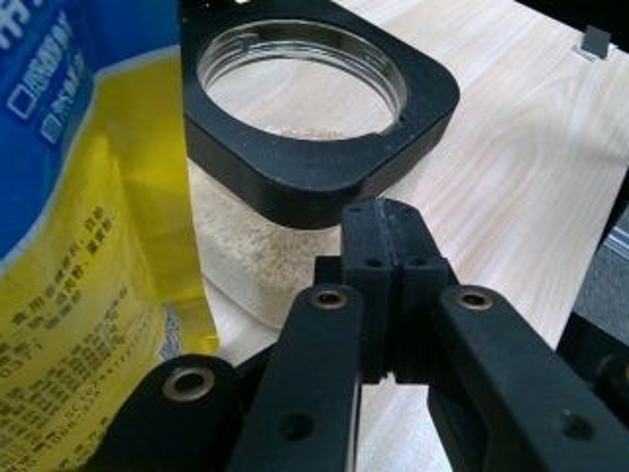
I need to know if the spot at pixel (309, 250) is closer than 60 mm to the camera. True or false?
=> false
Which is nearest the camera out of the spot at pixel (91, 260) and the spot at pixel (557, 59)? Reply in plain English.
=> Between the spot at pixel (91, 260) and the spot at pixel (557, 59), the one more in the foreground is the spot at pixel (91, 260).
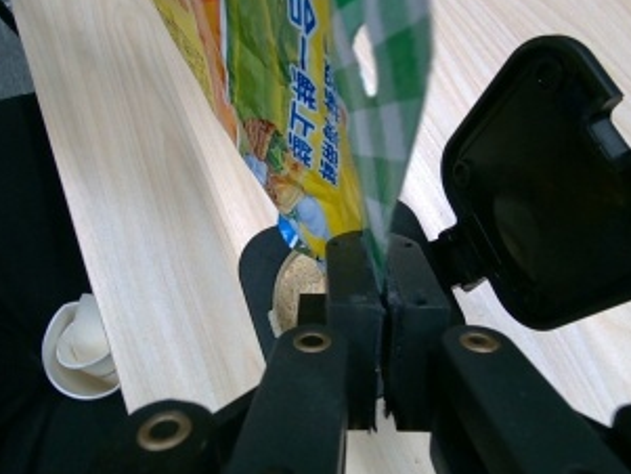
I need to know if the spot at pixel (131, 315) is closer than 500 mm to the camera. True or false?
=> true
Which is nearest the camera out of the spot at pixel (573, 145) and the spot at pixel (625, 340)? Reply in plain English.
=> Between the spot at pixel (573, 145) and the spot at pixel (625, 340), the one more in the foreground is the spot at pixel (573, 145).
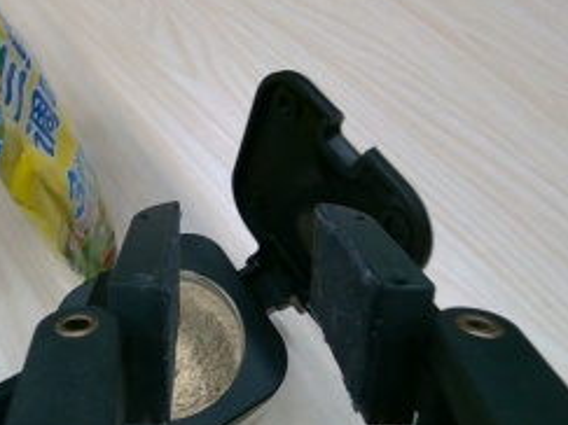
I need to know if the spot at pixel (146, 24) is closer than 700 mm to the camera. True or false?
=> true
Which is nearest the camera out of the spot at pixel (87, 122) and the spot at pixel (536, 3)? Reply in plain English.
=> Between the spot at pixel (87, 122) and the spot at pixel (536, 3), the one more in the foreground is the spot at pixel (87, 122).
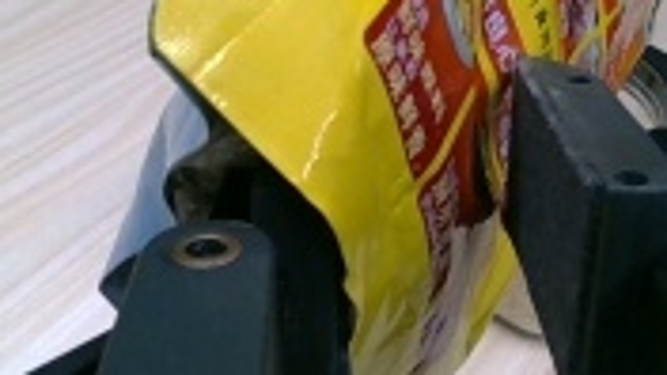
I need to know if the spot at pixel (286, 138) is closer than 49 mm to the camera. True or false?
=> false
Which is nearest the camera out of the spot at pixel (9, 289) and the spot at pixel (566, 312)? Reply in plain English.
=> Between the spot at pixel (9, 289) and the spot at pixel (566, 312), the one more in the foreground is the spot at pixel (566, 312).
